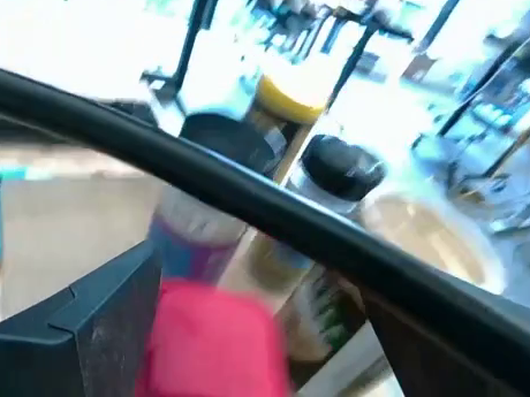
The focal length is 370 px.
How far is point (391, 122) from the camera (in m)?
3.257
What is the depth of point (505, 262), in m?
2.285
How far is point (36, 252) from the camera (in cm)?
21.1
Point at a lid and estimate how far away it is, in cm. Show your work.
Position in the image: (226, 136)
Opposite edges: (187, 117), (278, 159)
Span in pixels = √((278 − 187)² + (159 − 117)²) = 100 px
True span ≈ 4.4 cm
Depth = focal length × true span / span in pixels = 370 × 4.4 / 100 = 16.3 cm
